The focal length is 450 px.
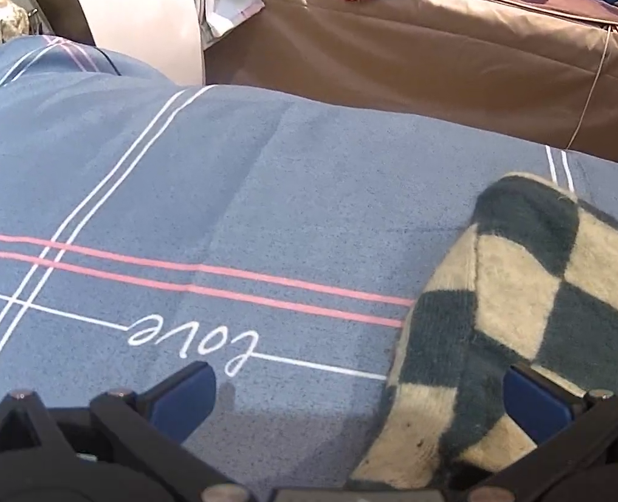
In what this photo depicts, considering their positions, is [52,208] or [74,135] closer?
[52,208]

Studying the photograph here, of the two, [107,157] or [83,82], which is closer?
[107,157]

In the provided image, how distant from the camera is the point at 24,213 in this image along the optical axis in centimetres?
27.5

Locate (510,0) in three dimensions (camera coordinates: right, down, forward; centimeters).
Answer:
(40.6, -52.8, 77.1)

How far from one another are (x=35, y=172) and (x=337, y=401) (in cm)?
28.5

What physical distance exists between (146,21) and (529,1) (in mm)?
768

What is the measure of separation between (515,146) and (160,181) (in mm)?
262

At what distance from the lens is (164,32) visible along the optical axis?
753 millimetres

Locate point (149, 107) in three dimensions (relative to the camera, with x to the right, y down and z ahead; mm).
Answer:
(-138, -121, 356)

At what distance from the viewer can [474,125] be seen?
3.093ft

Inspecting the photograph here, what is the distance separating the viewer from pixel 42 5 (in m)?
0.538

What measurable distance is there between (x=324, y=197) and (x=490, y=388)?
0.524 ft

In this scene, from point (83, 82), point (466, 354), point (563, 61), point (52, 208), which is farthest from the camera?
point (563, 61)

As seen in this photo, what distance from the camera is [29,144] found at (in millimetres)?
331

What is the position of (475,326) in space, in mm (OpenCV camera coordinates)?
(66, 30, 170)

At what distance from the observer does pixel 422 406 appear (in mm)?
158

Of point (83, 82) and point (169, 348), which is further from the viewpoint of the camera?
point (83, 82)

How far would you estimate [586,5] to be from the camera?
81.4 cm

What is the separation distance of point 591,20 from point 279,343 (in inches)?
38.17

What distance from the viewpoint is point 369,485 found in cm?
14.4

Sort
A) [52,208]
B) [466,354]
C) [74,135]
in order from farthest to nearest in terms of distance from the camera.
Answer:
[74,135]
[52,208]
[466,354]

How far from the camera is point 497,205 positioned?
0.686ft

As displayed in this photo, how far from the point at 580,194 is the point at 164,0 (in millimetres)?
782
